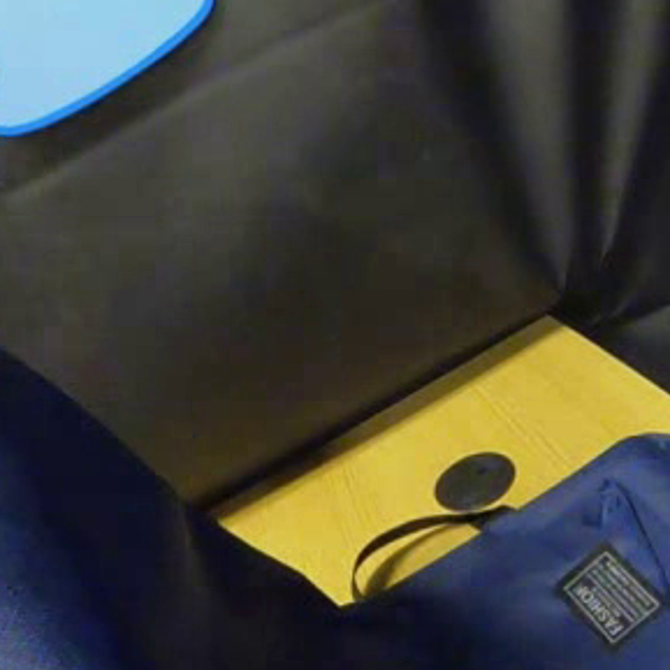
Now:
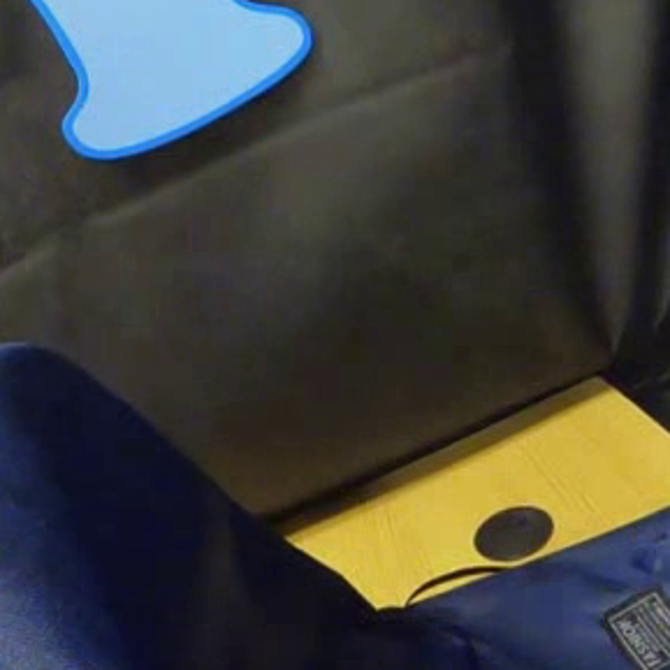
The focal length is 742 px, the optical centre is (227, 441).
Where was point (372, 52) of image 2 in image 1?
[276, 4]
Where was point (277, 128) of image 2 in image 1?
[185, 89]
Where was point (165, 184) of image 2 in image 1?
[76, 155]
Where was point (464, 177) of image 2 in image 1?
[384, 122]
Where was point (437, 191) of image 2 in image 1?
[356, 138]
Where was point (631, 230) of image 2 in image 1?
[564, 165]
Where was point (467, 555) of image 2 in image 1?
[429, 507]
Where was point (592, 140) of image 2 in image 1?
[513, 76]
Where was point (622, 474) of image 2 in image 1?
[582, 411]
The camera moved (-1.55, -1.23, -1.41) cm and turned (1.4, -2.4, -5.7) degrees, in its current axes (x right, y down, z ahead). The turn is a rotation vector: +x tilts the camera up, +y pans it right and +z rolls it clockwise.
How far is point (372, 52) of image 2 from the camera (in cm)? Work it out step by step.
Match in image 1: (276, 4)
Lens distortion: too large to triangulate
Depth by eye ~ 38.9 cm
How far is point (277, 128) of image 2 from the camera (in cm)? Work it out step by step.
Match in image 1: (185, 89)
Lens distortion: too large to triangulate
Depth by eye ~ 41.0 cm
